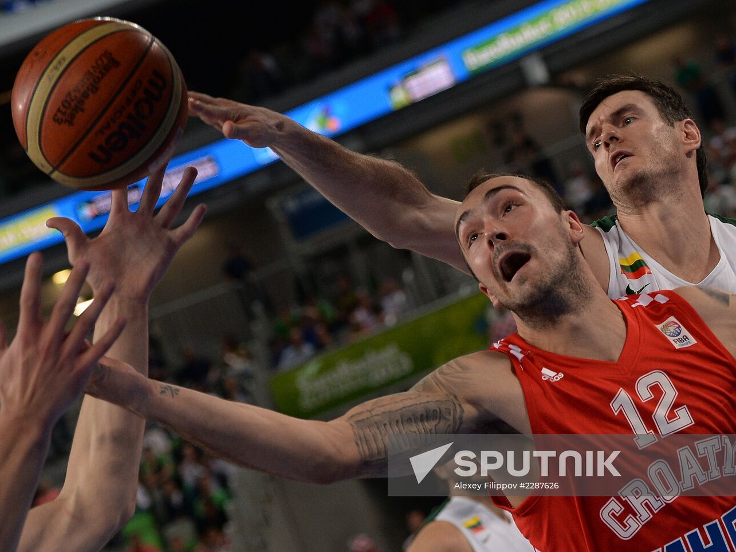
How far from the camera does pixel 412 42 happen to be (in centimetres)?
1803

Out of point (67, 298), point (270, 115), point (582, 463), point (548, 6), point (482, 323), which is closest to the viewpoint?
point (67, 298)

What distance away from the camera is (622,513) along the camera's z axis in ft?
8.08

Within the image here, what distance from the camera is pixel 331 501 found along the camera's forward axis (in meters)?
10.9

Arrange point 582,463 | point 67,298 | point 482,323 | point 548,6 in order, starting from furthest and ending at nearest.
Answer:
point 548,6
point 482,323
point 582,463
point 67,298

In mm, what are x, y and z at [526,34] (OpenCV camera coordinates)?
(3439, -5252, 18100)

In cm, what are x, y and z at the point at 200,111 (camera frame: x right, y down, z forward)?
(-63, -62, 313)

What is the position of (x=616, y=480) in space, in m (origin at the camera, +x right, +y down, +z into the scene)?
(0.75, 0.62, 2.51)

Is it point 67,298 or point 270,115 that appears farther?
point 270,115

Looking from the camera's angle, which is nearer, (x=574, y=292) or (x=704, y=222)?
(x=574, y=292)

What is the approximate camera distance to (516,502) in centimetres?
256

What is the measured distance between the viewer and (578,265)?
2760 mm

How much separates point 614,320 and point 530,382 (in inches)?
16.0

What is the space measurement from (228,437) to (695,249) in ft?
7.10

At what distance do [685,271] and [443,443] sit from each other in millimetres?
1385

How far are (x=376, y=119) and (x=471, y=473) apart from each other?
16.3m

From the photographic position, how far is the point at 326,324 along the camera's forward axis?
502 inches

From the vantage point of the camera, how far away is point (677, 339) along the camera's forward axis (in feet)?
8.91

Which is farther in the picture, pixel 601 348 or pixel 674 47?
pixel 674 47

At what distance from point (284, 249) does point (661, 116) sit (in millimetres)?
18156

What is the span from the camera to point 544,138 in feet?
65.8

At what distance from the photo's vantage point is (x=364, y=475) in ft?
8.14

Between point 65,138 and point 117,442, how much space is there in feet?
3.93
